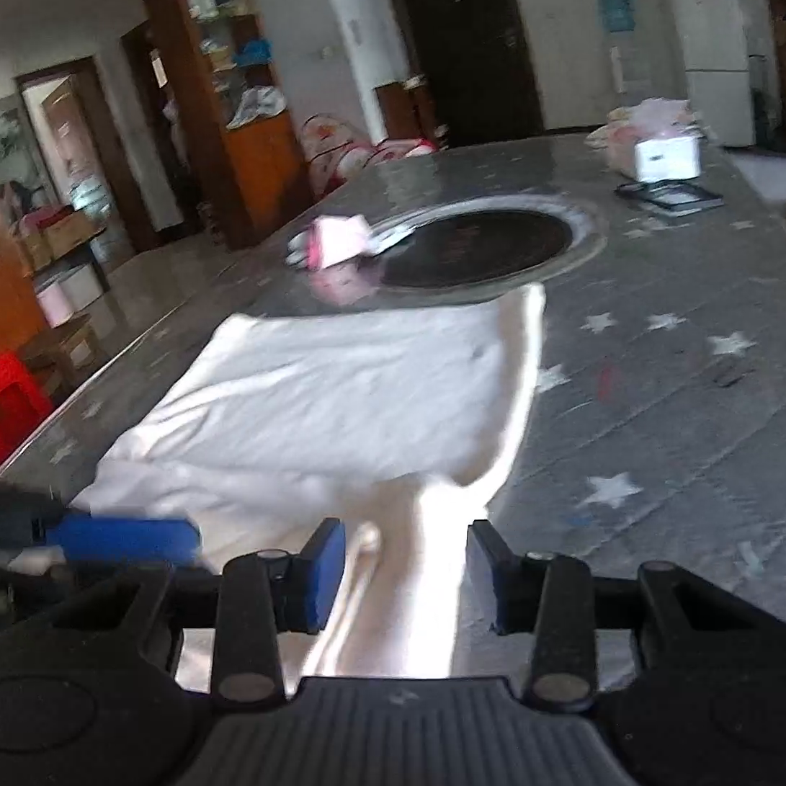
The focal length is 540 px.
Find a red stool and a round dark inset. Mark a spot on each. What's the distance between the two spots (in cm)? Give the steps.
Red stool: pixel (1, 405), depth: about 149.8 cm
Round dark inset: pixel (477, 246), depth: about 53.3 cm
Difference across the image: about 150.2 cm
Depth difference = 149.8 - 53.3 = 96.5 cm
Straight-line distance = sqrt(difference across the image^2 + depth difference^2) = sqrt(150.2^2 + 96.5^2) = 178.5 cm
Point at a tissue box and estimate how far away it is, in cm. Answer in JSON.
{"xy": [665, 158], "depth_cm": 55.6}
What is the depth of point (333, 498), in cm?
24.8
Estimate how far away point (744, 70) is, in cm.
264.8
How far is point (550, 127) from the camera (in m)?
3.873
